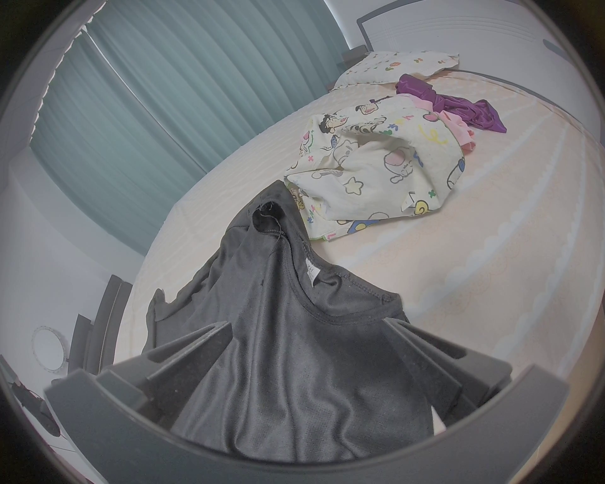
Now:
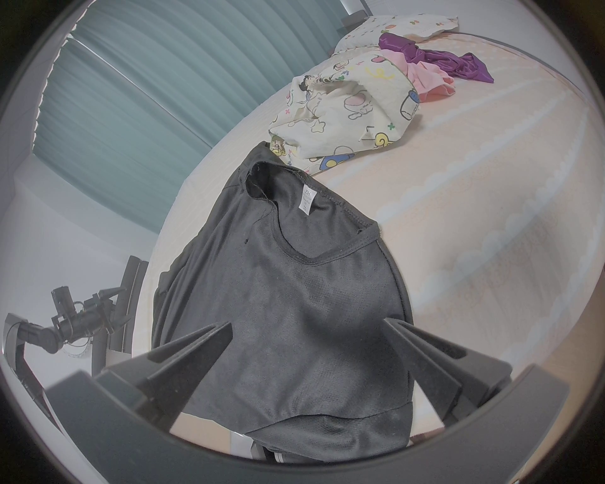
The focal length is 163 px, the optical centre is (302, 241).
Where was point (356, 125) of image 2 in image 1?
[398, 191]
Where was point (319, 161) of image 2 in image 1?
[348, 224]
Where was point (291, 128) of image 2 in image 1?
[317, 180]
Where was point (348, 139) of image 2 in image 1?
[387, 206]
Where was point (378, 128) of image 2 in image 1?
[419, 194]
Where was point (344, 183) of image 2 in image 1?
[379, 256]
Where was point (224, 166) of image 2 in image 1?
[220, 199]
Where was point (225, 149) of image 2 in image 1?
[221, 179]
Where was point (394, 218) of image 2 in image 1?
[440, 305]
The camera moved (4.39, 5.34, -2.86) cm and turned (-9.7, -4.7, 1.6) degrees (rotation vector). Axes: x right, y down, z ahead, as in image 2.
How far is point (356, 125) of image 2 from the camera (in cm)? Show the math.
In image 1: (398, 191)
Lens distortion: too large to triangulate
Depth ≈ 15.4 cm
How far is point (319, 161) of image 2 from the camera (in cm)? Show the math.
In image 1: (348, 224)
Lens distortion: too large to triangulate
Depth ≈ 19.8 cm
